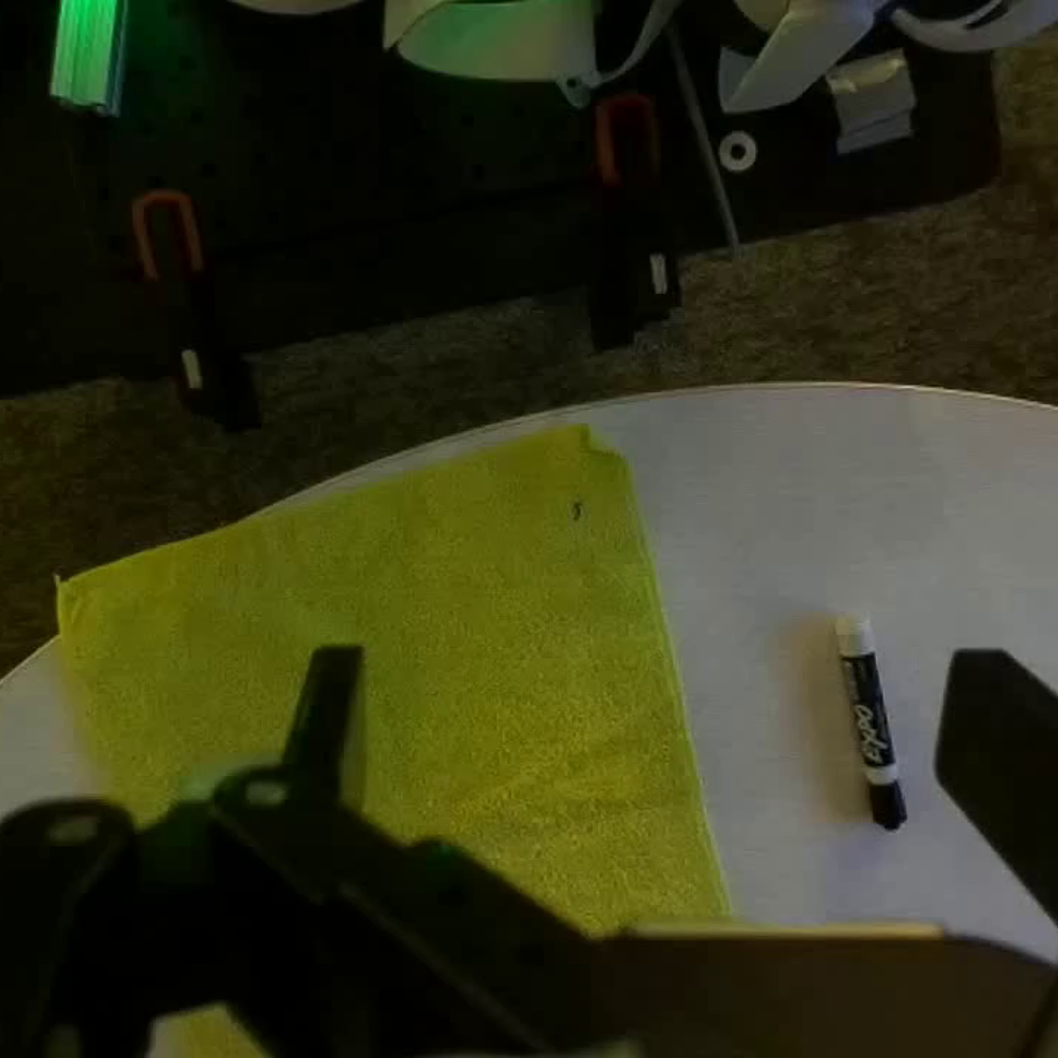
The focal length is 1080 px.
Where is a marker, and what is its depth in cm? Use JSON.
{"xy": [851, 626], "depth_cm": 58.8}
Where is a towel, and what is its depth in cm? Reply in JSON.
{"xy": [472, 567], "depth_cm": 58.0}
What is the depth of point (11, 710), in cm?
58.1
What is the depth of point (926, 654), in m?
0.59
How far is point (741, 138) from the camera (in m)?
0.52
